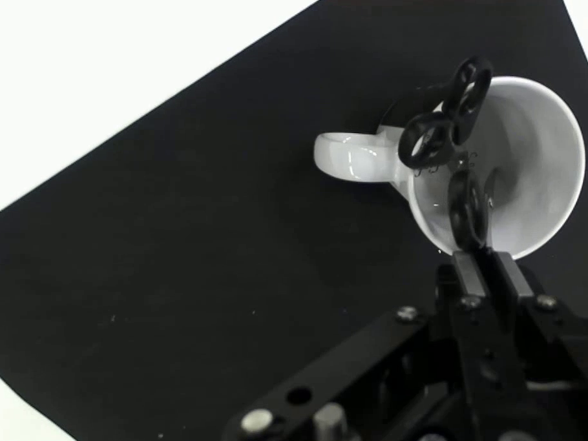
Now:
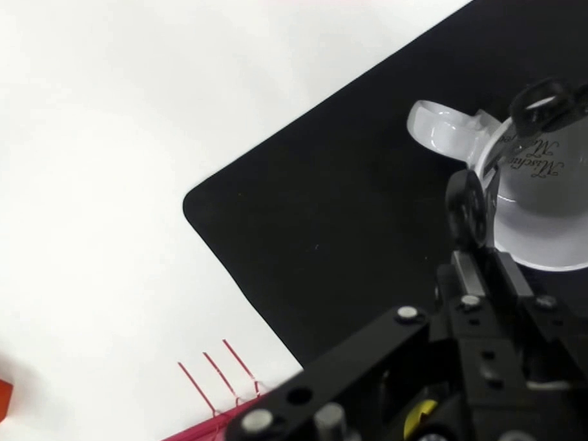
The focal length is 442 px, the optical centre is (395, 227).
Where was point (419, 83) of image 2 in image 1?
[221, 121]
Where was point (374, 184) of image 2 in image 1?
[180, 237]
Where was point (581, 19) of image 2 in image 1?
[383, 55]
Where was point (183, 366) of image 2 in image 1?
out of view
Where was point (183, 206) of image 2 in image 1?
out of view
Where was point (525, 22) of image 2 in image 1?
[328, 57]
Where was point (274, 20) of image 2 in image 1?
[22, 48]
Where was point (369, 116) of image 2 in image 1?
[165, 159]
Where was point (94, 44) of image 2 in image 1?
out of view
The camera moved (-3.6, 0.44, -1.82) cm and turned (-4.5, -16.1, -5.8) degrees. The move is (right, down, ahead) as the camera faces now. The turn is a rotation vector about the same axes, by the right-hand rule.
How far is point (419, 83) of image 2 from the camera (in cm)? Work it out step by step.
Same point in image 1: (221, 121)
Lens distortion: small
Without the rotation = (221, 121) rotated by (4.5, 16.1, 5.8) degrees = (363, 81)
Disparity in x = 363 - 419 = -56 px
Pixels from centre = 363 - 395 = -32 px
Depth = (focal length × move right - pixels from centre × move ahead) / disparity = (442 × (-3.6) - (-32) × (-1.82)) / (-56) = (-1591.2 - 58.24) / (-56) = -1649.44 / (-56) = 29.5 cm
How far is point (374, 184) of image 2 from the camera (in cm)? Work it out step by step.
Same point in image 1: (180, 237)
Lens distortion: small
Without the rotation = (180, 237) rotated by (4.5, 16.1, 5.8) degrees = (320, 189)
Disparity in x = 320 - 374 = -54 px
Pixels from centre = 320 - 395 = -75 px
Depth = (focal length × move right - pixels from centre × move ahead) / disparity = (442 × (-3.6) - (-75) × (-1.82)) / (-54) = (-1591.2 - 136.5) / (-54) = -1727.7 / (-54) = 32.0 cm
